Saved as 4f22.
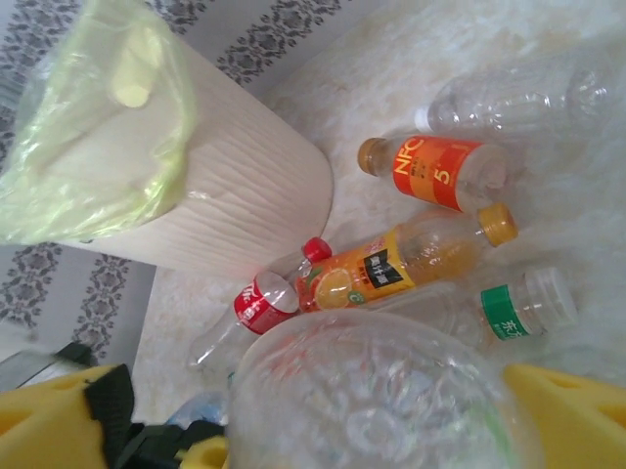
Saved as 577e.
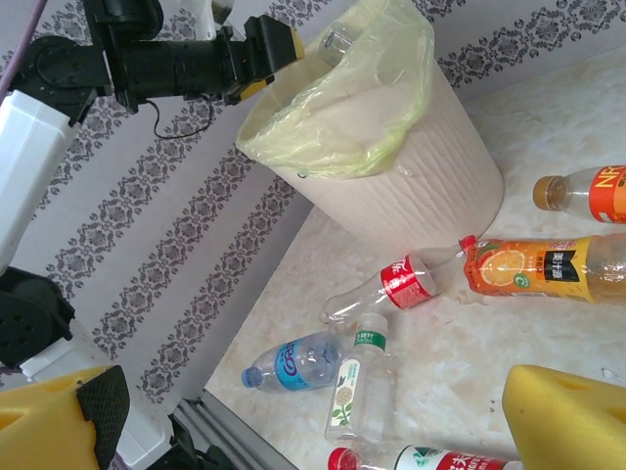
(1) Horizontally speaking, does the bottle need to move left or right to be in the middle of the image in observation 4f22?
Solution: left
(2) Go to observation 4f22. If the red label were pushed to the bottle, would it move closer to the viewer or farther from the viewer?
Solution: closer
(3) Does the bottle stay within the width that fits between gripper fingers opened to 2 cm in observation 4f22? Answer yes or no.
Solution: No.
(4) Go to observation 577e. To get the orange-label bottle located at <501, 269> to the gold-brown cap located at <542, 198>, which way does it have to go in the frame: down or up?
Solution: up
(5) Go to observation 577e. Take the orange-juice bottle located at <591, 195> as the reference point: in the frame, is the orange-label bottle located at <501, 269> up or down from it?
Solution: down
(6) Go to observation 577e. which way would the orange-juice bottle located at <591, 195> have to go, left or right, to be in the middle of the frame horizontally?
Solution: left
